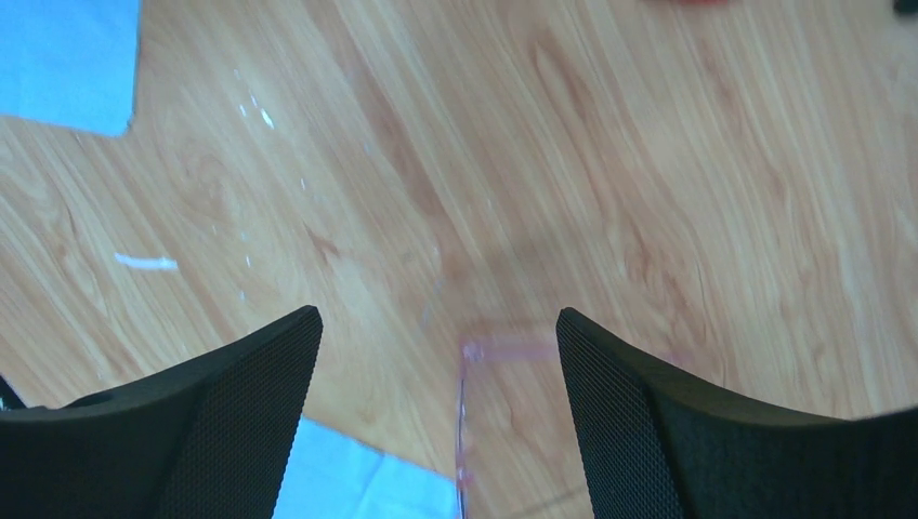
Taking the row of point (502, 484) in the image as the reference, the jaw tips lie above it.
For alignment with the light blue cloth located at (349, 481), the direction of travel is left.
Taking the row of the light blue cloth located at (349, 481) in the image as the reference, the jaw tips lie above it.
